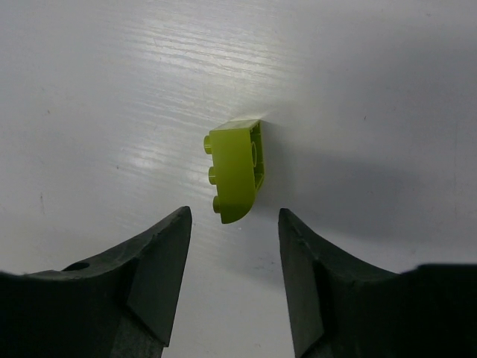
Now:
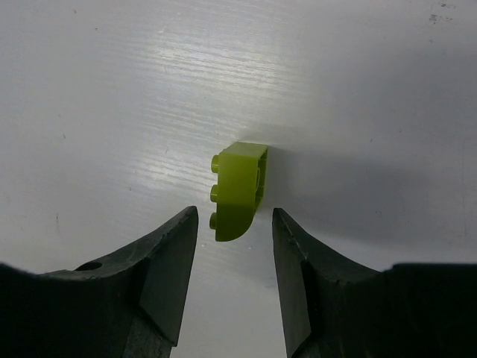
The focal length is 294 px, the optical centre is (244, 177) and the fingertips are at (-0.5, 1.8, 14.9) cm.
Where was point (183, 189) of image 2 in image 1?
[173, 167]
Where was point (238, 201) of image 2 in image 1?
[237, 181]
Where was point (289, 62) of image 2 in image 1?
[283, 36]
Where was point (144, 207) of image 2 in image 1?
[132, 186]
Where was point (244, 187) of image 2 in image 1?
[240, 165]
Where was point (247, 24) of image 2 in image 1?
out of view
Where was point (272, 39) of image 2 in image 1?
[265, 9]
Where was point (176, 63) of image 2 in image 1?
[166, 34]
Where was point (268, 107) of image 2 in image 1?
[261, 82]
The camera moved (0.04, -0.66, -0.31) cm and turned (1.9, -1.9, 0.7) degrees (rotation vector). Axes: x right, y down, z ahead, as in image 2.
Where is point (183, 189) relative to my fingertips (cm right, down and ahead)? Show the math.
In image 1: (173, 167)
Lens distortion: small
With the camera's turn undone = (173, 167) rotated by (-1.9, 1.9, -0.7) degrees = (183, 178)
Shift in y = 178 − 189 = -11 px
Pixels from centre = 178 − 177 = 1 px
Depth = (focal length × move down − pixels from centre × move ahead) ÷ shift = (294 × (-0.66) − 1 × (-0.31)) ÷ (-11) = (-194.04 − (-0.31)) ÷ (-11) = -193.73 ÷ (-11) = 17.6 cm
Right of the camera = (x − centre x) × depth ÷ focal length = (183 − 244) × 17.6 ÷ 294 = -3.7 cm
Down from the camera = (y − centre y) × depth ÷ focal length = (189 − 177) × 17.6 ÷ 294 = 0.7 cm
From the fingertips = (right, down, depth) − fingertips = (-3.7, 0.7, 17.6) − (-0.5, 1.8, 14.9) = (-3.2, -1.1, 2.7) cm
Between the fingers? no
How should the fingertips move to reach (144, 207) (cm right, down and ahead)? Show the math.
In image 1: (132, 186)
Lens distortion: small
With the camera's turn undone = (132, 186) rotated by (-1.9, 1.9, -0.7) degrees = (143, 197)
Shift in y = 197 − 207 = -10 px
Pixels from centre = 197 − 177 = 20 px
Depth = (focal length × move down − pixels from centre × move ahead) ÷ shift = (294 × (-0.66) − 20 × (-0.31)) ÷ (-10) = (-194.04 − (-6.2)) ÷ (-10) = -187.84 ÷ (-10) = 18.8 cm
Right of the camera = (x − centre x) × depth ÷ focal length = (144 − 244) × 18.8 ÷ 294 = -6.4 cm
Down from the camera = (y − centre y) × depth ÷ focal length = (207 − 177) × 18.8 ÷ 294 = 1.9 cm
From the fingertips = (right, down, depth) − fingertips = (-6.4, 1.9, 18.8) − (-0.5, 1.8, 14.9) = (-5.9, 0.1, 3.9) cm
Between the fingers? no
